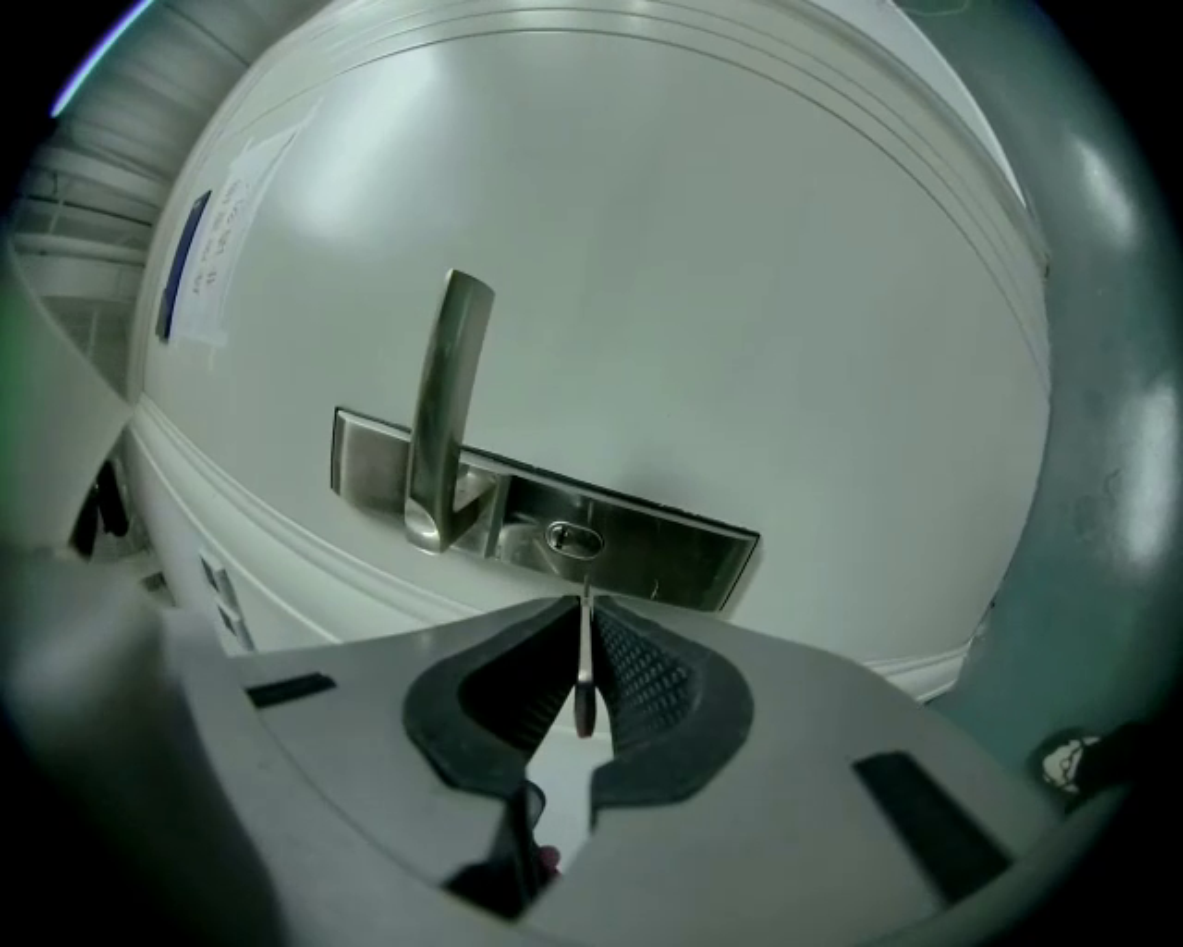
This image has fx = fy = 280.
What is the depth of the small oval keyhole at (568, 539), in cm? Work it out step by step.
True size ~ 4.0 cm
Edges: (544, 534), (603, 548)
Size in the image = sqrt((603 - 544)**2 + (548 - 534)**2) = 61 px
Depth = focal length * true size / size in the image = 280 * 4.0 / 61 = 18.4 cm
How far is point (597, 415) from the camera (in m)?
0.172
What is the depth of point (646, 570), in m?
0.183
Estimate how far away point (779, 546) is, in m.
0.188
